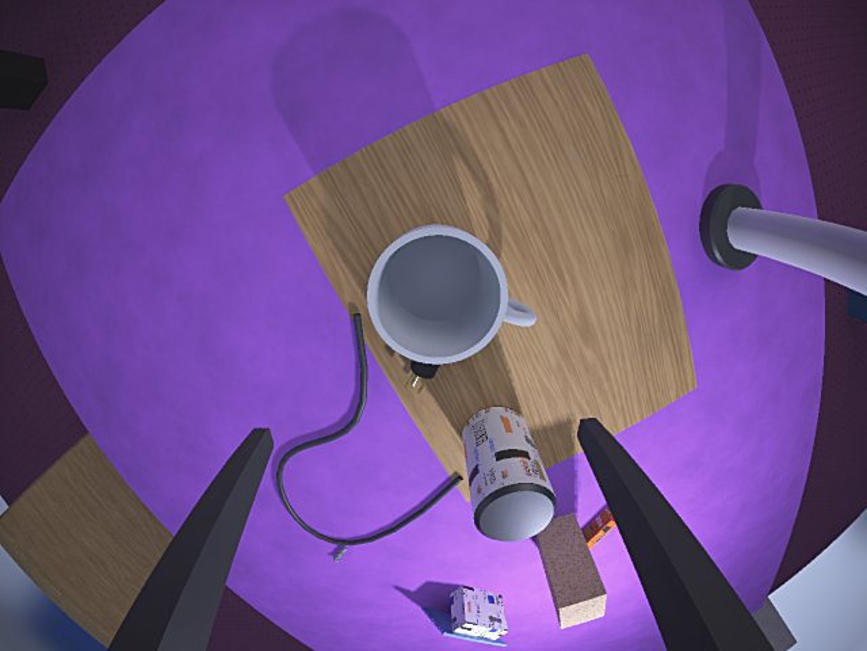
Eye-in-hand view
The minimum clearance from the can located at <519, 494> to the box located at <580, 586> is 127 millimetres.
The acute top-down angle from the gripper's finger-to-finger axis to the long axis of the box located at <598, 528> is 58 deg.
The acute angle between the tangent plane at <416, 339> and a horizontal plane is 89 deg.
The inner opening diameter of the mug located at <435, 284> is 84 millimetres.
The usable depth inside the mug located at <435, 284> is 73 millimetres.
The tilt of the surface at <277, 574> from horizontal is 0 deg.
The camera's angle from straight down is 18 deg.
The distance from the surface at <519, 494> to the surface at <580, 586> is 190 millimetres.
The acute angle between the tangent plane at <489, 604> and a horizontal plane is 90 deg.
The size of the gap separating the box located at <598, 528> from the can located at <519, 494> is 177 millimetres.
